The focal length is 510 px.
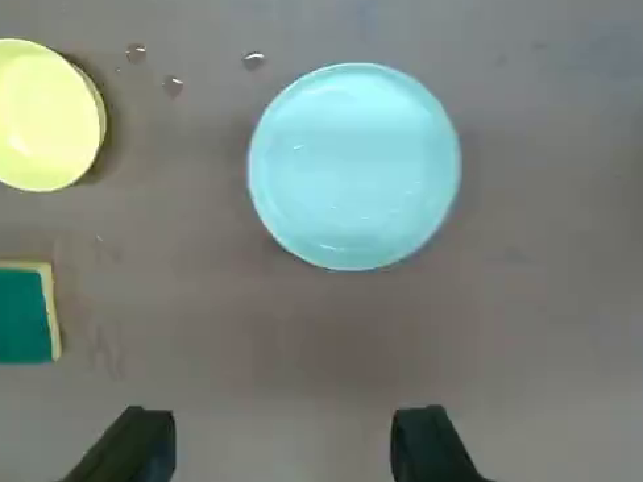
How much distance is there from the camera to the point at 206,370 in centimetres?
53.5

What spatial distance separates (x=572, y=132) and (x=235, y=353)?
1.270 feet

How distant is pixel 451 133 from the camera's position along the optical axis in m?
0.442

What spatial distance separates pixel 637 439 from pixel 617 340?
0.140 metres

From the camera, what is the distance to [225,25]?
16.76 inches

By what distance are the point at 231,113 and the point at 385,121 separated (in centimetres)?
13.5

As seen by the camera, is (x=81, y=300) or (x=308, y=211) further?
(x=81, y=300)

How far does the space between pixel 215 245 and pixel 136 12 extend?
0.210 metres

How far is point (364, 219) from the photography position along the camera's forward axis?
47.6cm

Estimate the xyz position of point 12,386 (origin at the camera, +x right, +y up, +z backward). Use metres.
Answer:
(-0.335, -0.158, -0.541)

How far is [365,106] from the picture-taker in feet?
1.457

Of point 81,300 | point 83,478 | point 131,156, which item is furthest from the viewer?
point 81,300

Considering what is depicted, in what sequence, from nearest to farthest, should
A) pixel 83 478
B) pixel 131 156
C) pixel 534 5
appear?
pixel 83 478 → pixel 534 5 → pixel 131 156

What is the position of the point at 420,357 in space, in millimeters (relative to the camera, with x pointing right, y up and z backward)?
(104, -123, -531)

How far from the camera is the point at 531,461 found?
0.580 m

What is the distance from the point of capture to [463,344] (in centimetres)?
52.7

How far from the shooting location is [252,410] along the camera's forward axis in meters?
0.553

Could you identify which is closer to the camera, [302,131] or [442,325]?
[302,131]

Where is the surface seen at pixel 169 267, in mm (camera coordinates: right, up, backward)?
(-149, -27, -496)

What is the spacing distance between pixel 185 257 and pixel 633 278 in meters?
0.443

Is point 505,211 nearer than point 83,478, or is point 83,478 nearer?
point 83,478

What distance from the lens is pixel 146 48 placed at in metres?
0.431

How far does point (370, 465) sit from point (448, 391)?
0.130m
